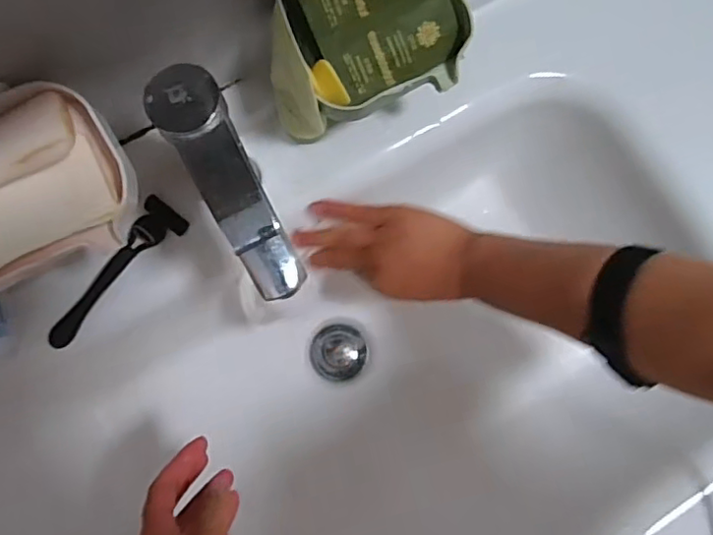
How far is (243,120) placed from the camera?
468 mm

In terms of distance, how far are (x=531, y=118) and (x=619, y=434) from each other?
297 millimetres

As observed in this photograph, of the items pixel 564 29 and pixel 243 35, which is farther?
pixel 564 29

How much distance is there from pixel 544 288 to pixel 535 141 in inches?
8.89

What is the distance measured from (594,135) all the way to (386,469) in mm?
375

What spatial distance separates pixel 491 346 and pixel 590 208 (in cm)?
16.8

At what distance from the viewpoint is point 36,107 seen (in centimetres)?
32.4

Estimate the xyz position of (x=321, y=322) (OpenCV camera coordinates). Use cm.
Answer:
(-3.8, 5.4, 62.2)

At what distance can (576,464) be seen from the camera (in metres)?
0.562

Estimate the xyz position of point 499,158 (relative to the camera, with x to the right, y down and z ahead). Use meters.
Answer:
(0.147, -0.114, 0.600)

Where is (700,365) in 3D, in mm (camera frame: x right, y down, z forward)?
(182, 50, 323)

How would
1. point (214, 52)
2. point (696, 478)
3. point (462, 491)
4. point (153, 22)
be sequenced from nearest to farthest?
point (153, 22)
point (214, 52)
point (696, 478)
point (462, 491)

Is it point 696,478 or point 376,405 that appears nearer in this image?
point 696,478

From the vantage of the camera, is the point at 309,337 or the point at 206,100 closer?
the point at 206,100

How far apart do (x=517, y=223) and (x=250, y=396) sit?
32.4 centimetres

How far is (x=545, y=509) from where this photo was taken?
566 millimetres

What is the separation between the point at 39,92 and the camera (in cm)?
32.5

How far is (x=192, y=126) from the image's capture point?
0.310 m

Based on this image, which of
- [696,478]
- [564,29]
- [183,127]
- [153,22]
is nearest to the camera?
[183,127]

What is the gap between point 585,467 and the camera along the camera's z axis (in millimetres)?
558

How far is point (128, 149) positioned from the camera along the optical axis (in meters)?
0.467

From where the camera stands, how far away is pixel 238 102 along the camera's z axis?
1.530 feet

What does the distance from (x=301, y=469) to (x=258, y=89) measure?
366mm
